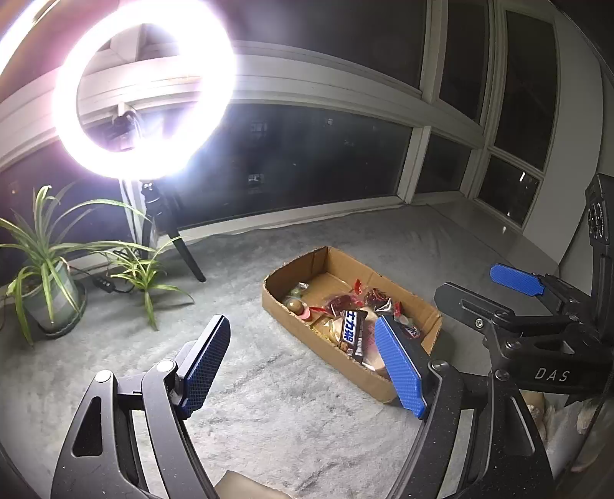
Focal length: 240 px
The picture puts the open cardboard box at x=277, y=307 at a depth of 32.0 centimetres.
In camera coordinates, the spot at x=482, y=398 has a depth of 5.4 centimetres.
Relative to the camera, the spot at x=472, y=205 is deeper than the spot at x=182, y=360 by 90.5 centimetres.
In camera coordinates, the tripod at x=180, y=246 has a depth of 35.4 centimetres.
